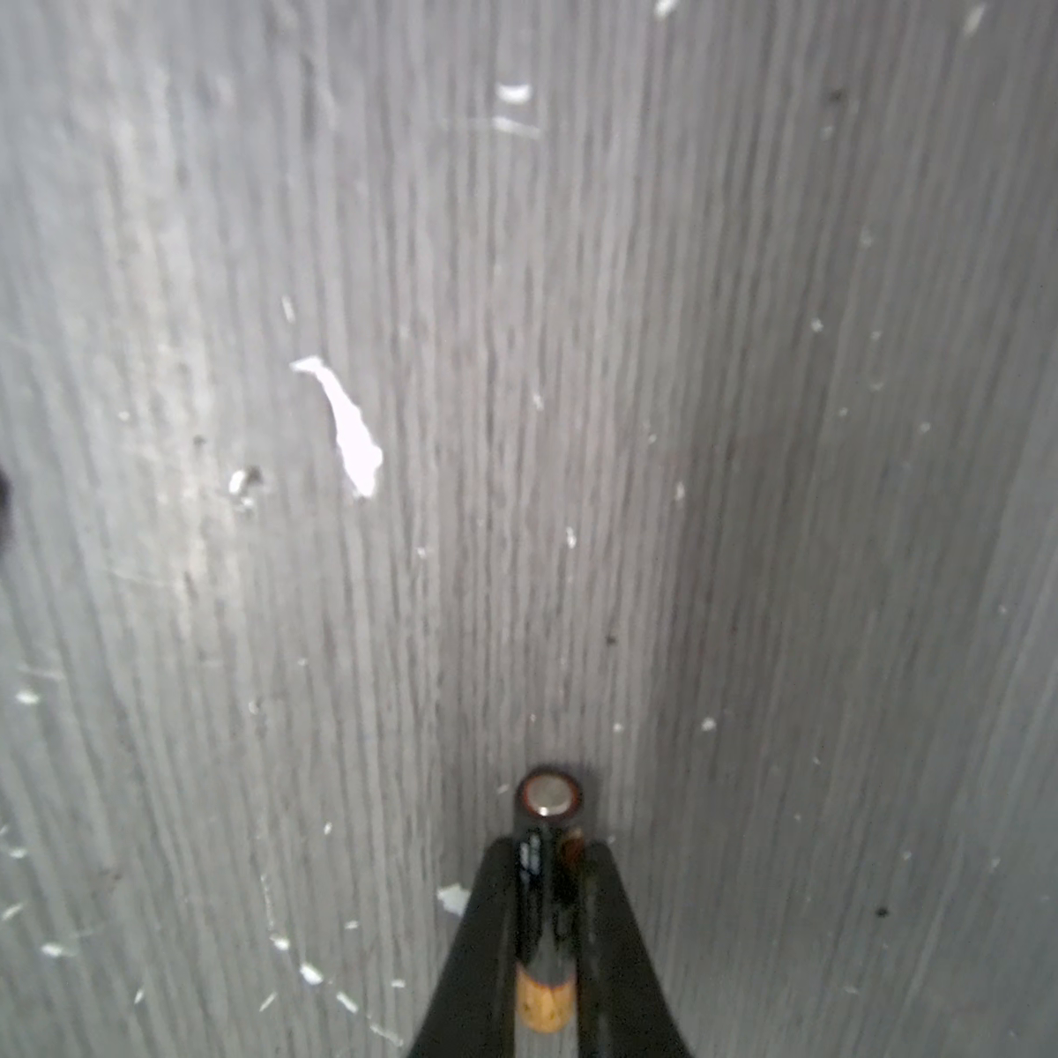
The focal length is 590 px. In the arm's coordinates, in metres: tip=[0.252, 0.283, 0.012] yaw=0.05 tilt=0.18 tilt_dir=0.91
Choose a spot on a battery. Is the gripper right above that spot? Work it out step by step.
Battery: at (549, 796)
Going straight down, the gripper lands at: (538, 875)
Gap right in the image ≈ 0.002 m
Gap up in the image ≈ 0.016 m
Image right, in the arm's axes = (cos(yaw), sin(yaw)) = (cos(0.05), sin(0.05)) = (0.999, 0.050)
Image up, in the arm's axes = (-sin(yaw), cos(yaw)) = (-0.050, 0.999)
Move = gap right × image right + gap up × image up = 0.002 × (0.999, 0.050) + 0.016 × (-0.050, 0.999) = (0.001, 0.016) m
Target = tip + move = (0.252, 0.283) + (0.001, 0.016) = (0.253, 0.299) m
Distance to move = √(0.001² + 0.016²) = 0.016 m
Lined up (within 0.02 m)? 0.016 < 0.02, so yes
